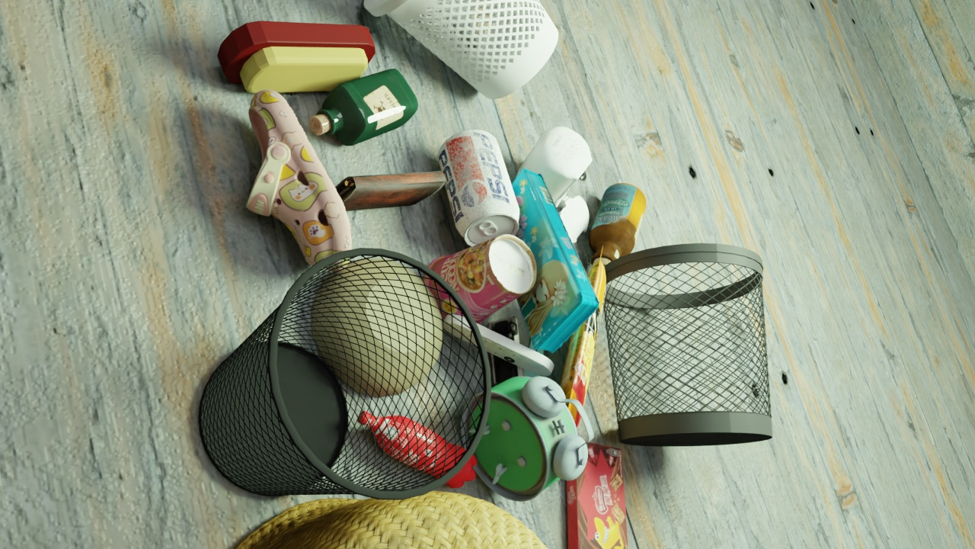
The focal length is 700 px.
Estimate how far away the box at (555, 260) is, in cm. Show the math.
Edges: (520, 169), (568, 338)
Actual size ≈ 20.9 cm
Size in the image = √((568 − 520)² + (338 − 169)²) = 176 px
Depth = focal length × actual size ÷ size in the image = 700 × 20.9 ÷ 176 = 83.1 cm
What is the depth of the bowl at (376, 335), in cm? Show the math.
Edges: (376, 257), (376, 397)
Actual size ≈ 14.8 cm
Size in the image = 397 − 257 = 140 px
Depth = focal length × actual size ÷ size in the image = 700 × 14.8 ÷ 140 = 74.0 cm
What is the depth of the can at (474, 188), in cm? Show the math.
Edges: (463, 130), (491, 238)
Actual size ≈ 13.6 cm
Size in the image = √((491 − 463)² + (238 − 130)²) = 112 px
Depth = focal length × actual size ÷ size in the image = 700 × 13.6 ÷ 112 = 85.0 cm
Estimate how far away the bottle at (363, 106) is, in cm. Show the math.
Edges: (310, 128), (411, 89)
Actual size ≈ 12.5 cm
Size in the image = √((411 − 310)² + (128 − 89)²) = 108 px
Depth = focal length × actual size ÷ size in the image = 700 × 12.5 ÷ 108 = 81.0 cm
